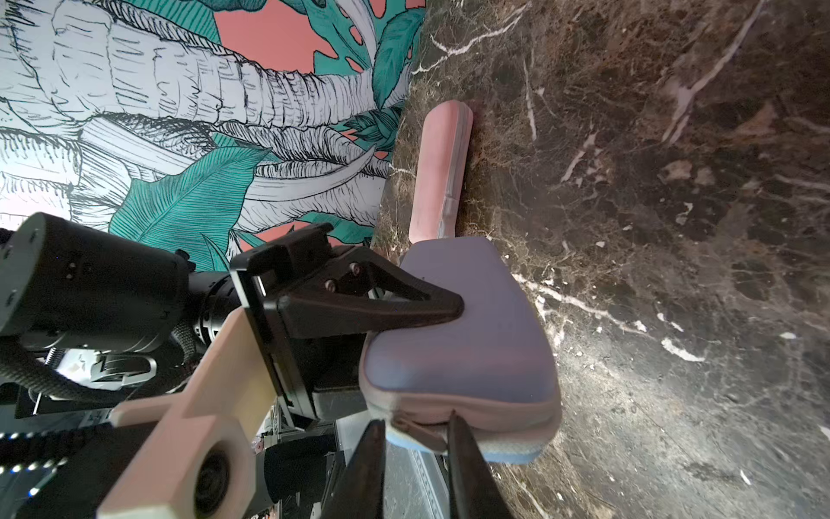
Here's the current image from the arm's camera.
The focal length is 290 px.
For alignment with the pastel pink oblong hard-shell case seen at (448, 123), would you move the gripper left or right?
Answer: right
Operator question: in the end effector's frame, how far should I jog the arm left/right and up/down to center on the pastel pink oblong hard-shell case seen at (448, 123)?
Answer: 1.6in to the right / 3.0in up
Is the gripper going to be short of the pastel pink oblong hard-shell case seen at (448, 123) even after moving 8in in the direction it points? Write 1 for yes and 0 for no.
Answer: 1
